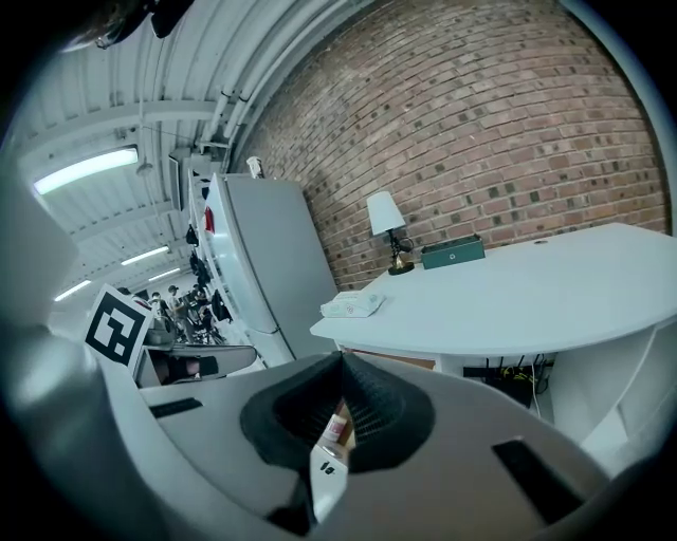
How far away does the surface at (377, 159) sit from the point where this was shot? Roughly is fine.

~0.76m

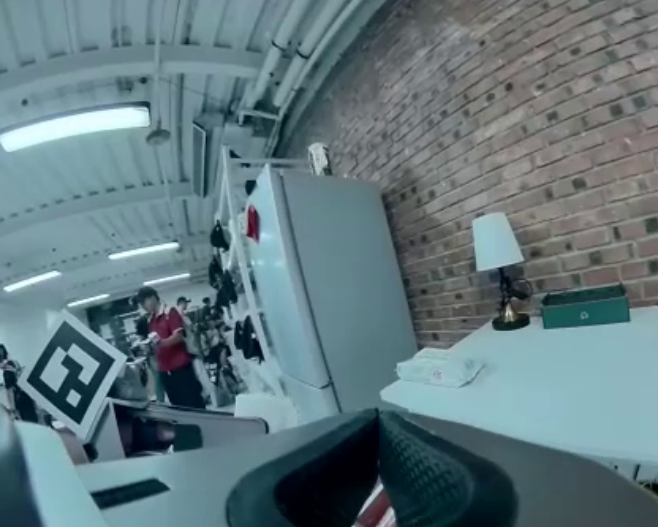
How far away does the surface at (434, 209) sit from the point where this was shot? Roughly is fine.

~1.02m

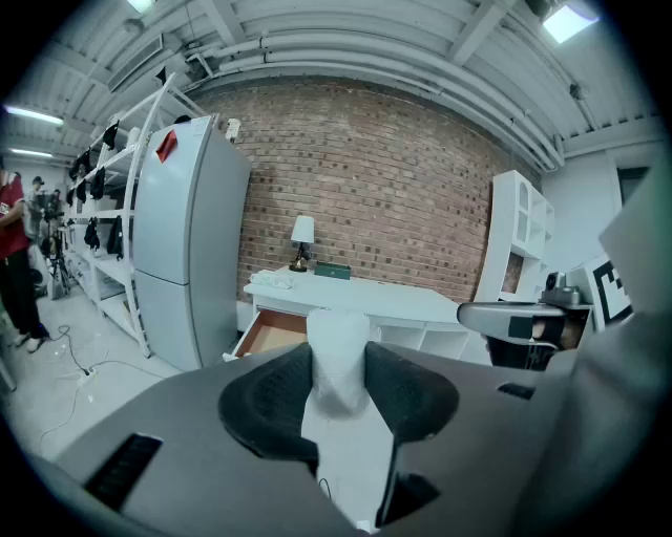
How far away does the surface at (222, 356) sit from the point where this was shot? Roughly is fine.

~1.03m

